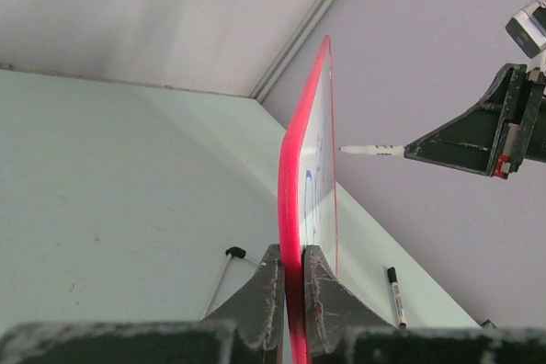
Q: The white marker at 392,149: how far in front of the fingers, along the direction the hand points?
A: about 22.0cm
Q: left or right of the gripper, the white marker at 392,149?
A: right
